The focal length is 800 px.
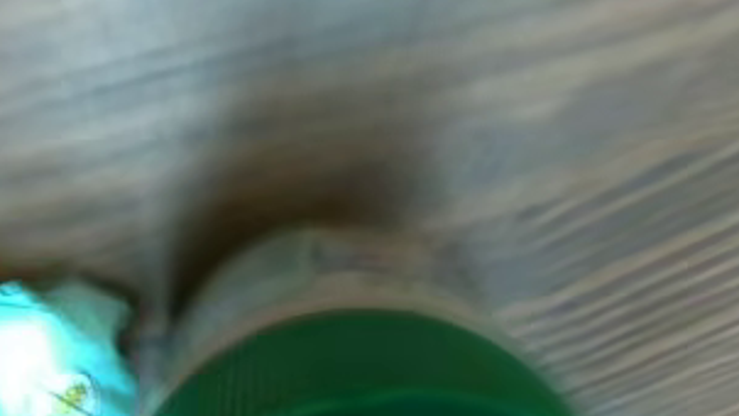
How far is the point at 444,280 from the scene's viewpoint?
0.538 feet

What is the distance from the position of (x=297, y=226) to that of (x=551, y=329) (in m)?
0.059

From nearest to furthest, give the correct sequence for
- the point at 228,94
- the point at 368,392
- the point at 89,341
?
the point at 368,392 → the point at 89,341 → the point at 228,94

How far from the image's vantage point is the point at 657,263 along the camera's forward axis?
0.168 metres

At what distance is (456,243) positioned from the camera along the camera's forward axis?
0.535ft

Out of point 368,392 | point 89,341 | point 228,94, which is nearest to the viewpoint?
point 368,392

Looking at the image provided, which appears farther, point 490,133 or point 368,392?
point 490,133

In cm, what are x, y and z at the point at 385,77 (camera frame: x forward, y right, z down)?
(15.6, 0.3, -2.5)

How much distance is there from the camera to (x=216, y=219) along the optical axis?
157 millimetres

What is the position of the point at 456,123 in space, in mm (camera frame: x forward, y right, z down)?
(159, 17, -16)

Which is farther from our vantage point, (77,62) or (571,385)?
(571,385)

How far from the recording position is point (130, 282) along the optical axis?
15.8cm

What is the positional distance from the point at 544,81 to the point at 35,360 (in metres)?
0.107

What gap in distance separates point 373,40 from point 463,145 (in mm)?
27

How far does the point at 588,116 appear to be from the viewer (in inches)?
6.35

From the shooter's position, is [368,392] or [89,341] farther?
[89,341]

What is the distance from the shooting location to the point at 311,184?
0.158 meters

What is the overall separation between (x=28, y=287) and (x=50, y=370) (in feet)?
0.106

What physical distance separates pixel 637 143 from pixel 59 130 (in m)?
0.114

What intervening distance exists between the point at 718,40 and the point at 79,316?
13.3 cm

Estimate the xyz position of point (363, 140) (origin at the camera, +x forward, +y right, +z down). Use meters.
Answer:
(0.158, -0.001, -0.013)

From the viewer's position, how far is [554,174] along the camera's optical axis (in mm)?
163

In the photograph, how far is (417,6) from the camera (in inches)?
6.08
